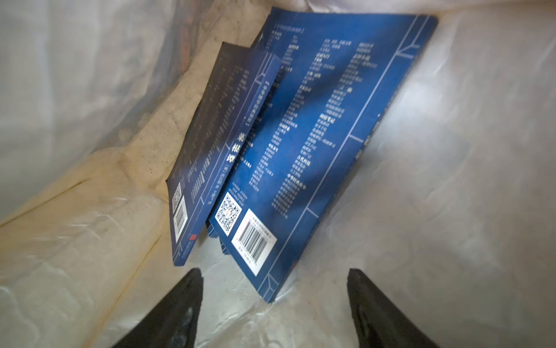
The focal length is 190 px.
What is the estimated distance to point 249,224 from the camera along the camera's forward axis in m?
0.154

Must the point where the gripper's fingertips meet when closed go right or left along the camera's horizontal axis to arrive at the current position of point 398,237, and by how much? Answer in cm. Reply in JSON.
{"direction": "right", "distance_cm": 7.1}

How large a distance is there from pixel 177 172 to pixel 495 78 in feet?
0.871

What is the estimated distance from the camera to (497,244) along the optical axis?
0.302ft

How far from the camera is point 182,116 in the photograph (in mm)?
238

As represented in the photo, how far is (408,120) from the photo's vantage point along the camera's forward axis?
12.1 centimetres

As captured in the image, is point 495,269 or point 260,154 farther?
point 260,154

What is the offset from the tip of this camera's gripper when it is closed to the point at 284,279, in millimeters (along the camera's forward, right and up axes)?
(43, 6, -21)

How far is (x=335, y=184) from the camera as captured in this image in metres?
0.130

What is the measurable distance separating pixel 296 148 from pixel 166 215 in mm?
168

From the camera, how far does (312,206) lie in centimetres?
13.4

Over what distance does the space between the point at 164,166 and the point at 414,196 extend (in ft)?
0.825

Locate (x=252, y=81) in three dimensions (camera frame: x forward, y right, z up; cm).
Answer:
(15.6, -1.8, 6.6)

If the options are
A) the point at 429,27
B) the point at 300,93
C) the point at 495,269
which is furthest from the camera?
the point at 300,93

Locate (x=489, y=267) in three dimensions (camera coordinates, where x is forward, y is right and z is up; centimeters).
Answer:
(9.2, 10.1, -4.3)

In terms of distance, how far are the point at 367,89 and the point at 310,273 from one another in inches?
4.81

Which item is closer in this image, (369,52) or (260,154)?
(369,52)

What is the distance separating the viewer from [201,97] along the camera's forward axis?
0.229 meters

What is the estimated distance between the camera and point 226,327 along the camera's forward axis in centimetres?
14.2

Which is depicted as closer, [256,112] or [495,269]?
[495,269]

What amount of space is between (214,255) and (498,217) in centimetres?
19.4

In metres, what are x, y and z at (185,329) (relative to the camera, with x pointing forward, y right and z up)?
(0.082, -0.038, -0.063)

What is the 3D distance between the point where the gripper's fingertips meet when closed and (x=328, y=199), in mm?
59

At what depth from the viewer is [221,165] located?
163mm

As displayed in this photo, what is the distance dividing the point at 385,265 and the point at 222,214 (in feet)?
0.409

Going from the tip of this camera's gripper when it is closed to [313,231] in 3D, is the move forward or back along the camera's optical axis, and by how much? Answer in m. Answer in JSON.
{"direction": "forward", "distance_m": 0.038}

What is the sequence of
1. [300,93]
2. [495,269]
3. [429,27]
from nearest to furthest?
[495,269] → [429,27] → [300,93]
